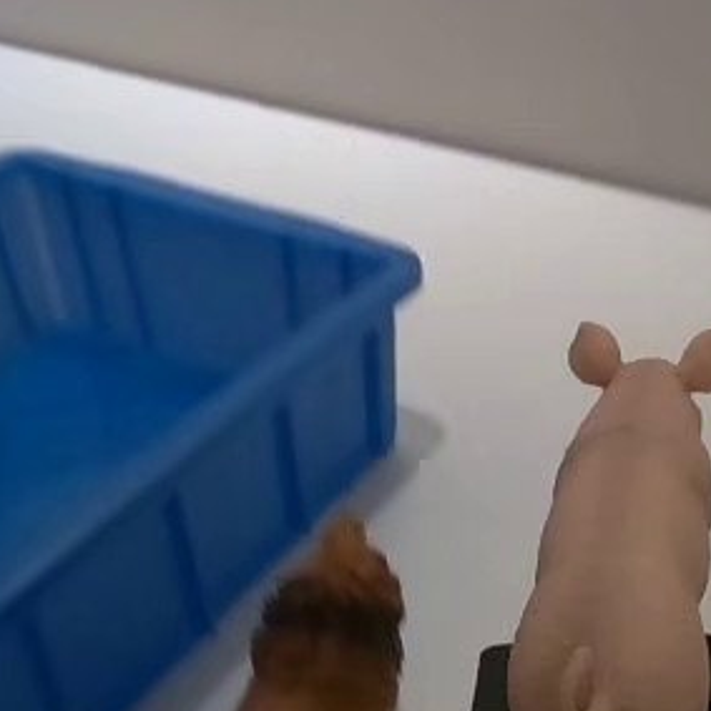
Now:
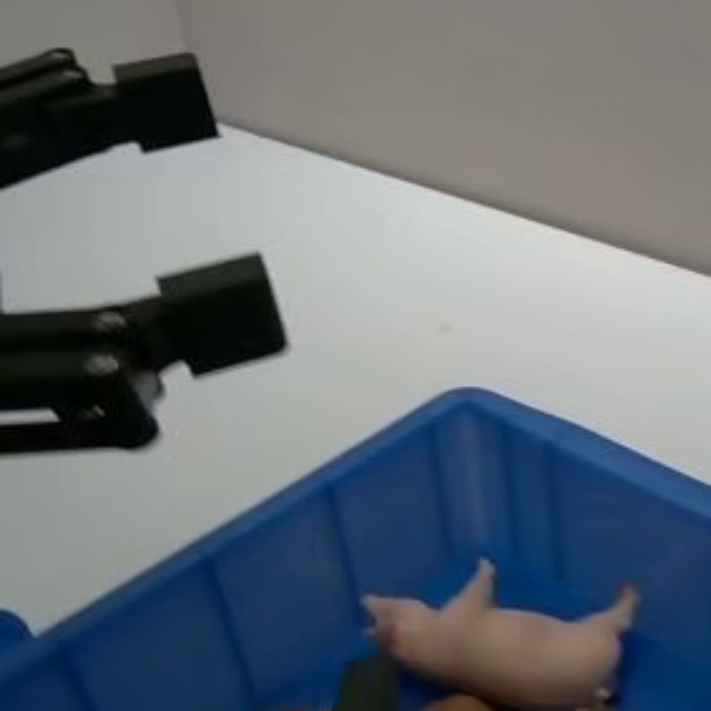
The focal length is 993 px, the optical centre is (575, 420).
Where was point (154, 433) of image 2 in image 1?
out of view
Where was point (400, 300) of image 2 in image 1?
out of view
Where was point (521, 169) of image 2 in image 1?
[95, 22]
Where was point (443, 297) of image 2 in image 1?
[15, 140]
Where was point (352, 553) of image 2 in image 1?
out of view
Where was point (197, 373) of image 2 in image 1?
out of view
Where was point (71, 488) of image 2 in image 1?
out of view
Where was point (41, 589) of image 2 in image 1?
out of view
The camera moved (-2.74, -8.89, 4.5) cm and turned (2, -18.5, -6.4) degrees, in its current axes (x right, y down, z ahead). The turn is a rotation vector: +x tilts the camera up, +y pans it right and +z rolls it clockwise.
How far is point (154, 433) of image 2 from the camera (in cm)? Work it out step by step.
In image 1: out of view, so can't triangulate
Depth ≈ 17.0 cm
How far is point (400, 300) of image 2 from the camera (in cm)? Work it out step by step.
In image 1: out of view, so can't triangulate
Depth ≈ 59.0 cm
